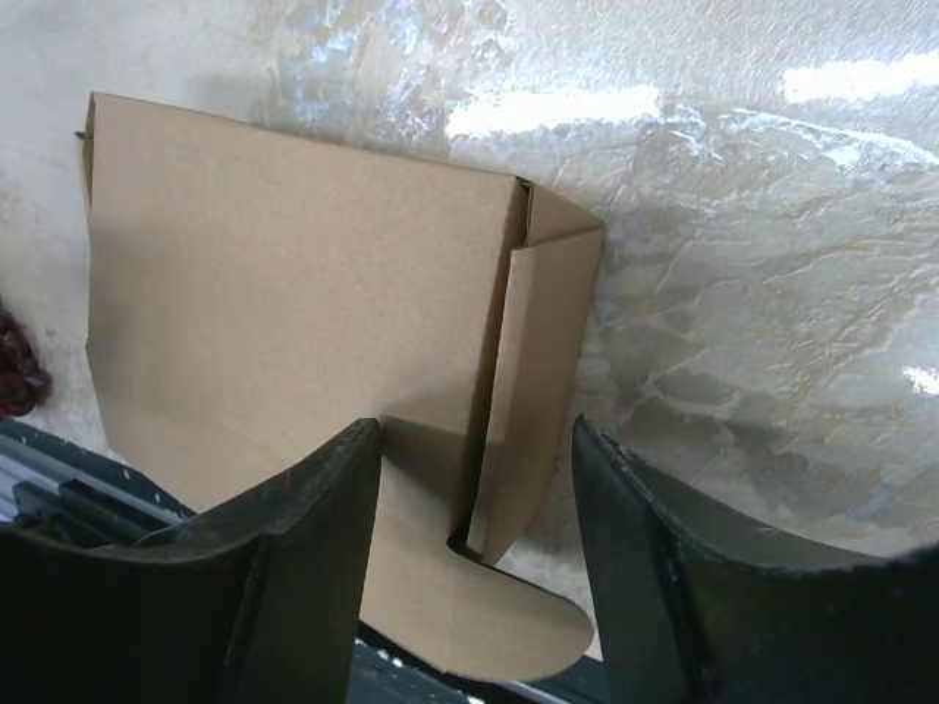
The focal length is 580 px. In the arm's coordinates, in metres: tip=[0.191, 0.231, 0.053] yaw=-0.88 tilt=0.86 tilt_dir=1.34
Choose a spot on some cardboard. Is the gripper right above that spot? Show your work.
Cardboard: at (291, 286)
Where the gripper would land: (475, 430)
Error right in the image ≈ -0.050 m
Error up in the image ≈ 0.035 m
Image right, in the arm's axes = (cos(yaw), sin(yaw)) = (cos(-0.88), sin(-0.88)) = (0.637, -0.771)
Image up, in the arm's axes = (-sin(yaw), cos(yaw)) = (0.771, 0.637)
Move = error right × image right + error up × image up = -0.050 × (0.637, -0.771) + 0.035 × (0.771, 0.637) = (-0.005, 0.061) m
Target = tip + move = (0.191, 0.231) + (-0.005, 0.061) = (0.186, 0.292) m
Distance to move = √((-0.005)² + 0.061²) = 0.061 m
Lined up (within 0.02 m)? 0.061 ≥ 0.02, so no
